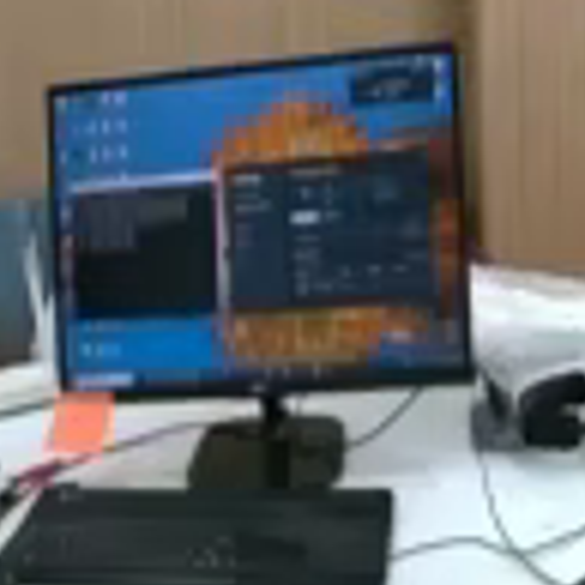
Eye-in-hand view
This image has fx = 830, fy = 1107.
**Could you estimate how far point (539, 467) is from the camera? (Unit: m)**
Its depth is about 1.032 metres.

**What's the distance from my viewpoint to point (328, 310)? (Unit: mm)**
Approximately 1056 millimetres.

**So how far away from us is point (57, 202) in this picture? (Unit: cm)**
109.4 centimetres or so.

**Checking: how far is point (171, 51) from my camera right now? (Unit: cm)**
Estimated at 267.8 centimetres.

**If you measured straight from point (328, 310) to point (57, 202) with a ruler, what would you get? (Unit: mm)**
About 376 millimetres apart.

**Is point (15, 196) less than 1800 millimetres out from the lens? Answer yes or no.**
no

